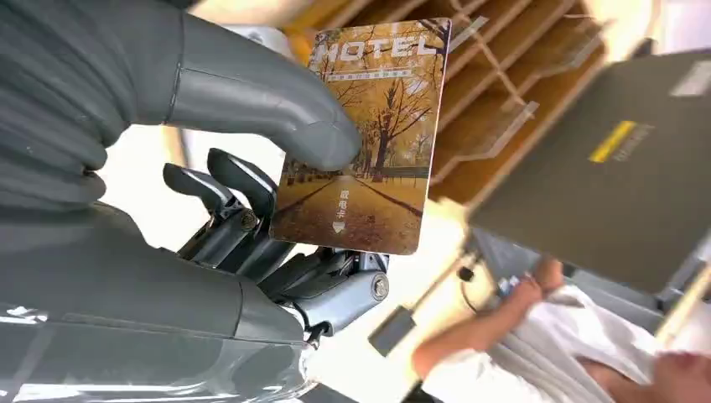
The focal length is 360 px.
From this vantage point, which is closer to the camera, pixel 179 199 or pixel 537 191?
pixel 179 199

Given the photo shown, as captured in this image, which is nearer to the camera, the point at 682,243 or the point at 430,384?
the point at 682,243

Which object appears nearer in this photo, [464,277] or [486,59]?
[486,59]

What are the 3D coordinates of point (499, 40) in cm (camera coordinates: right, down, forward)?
(11.9, -13.6, 30.1)

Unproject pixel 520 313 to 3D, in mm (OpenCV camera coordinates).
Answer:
(296, 197, 650)

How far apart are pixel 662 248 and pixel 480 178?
7.44 inches

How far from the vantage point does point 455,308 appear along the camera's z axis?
588 mm

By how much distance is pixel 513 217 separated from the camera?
451 millimetres

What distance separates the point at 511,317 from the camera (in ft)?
2.094

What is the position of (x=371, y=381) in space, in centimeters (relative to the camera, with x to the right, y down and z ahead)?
(2.2, 25.8, 52.7)

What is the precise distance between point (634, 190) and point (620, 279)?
0.115m

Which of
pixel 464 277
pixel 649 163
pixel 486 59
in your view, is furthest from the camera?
pixel 464 277

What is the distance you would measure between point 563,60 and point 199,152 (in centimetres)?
30.4

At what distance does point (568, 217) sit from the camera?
1.328ft

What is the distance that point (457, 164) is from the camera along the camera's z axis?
0.987 feet

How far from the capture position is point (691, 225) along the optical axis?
1.051 feet

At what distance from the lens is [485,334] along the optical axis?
0.599m

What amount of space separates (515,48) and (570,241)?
0.700 feet

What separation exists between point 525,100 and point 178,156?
29.6cm

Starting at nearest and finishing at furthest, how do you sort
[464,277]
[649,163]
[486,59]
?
[486,59] < [649,163] < [464,277]

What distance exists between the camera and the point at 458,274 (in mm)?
556

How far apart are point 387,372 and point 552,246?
0.306 m

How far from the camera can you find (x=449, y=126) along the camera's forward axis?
0.302 meters
